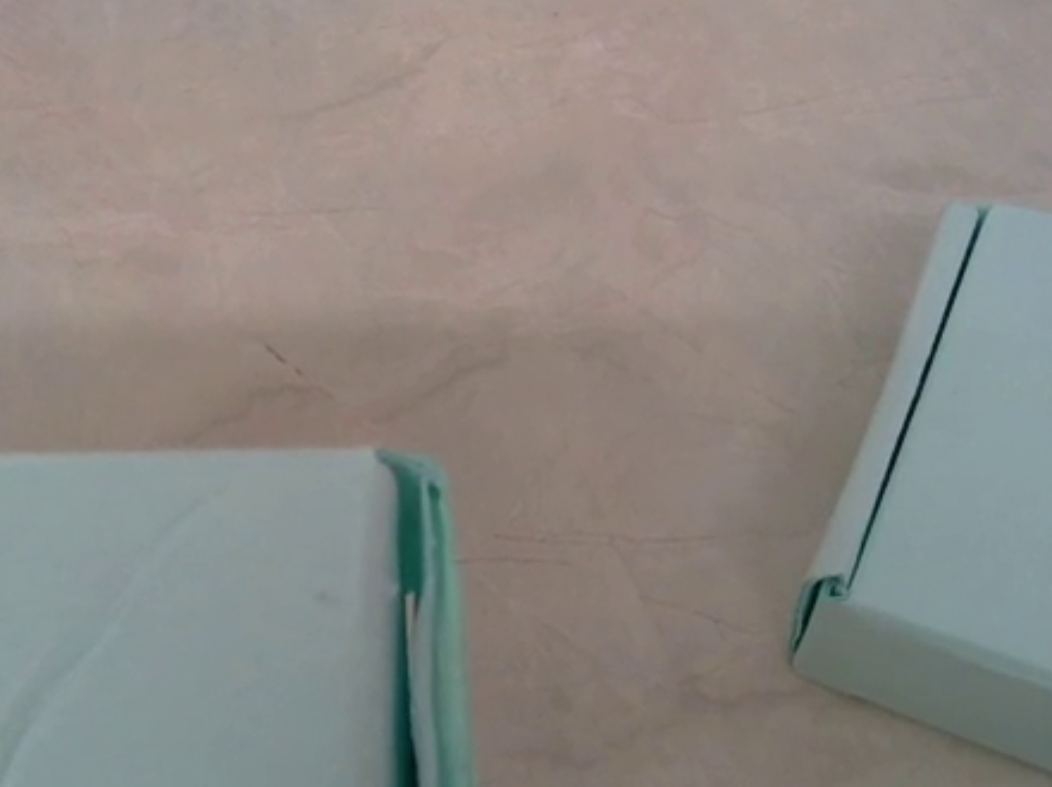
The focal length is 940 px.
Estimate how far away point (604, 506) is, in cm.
23.8
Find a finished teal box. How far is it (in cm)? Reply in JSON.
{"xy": [984, 583], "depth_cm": 16.9}
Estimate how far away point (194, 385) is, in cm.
28.8
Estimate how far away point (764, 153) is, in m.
0.278
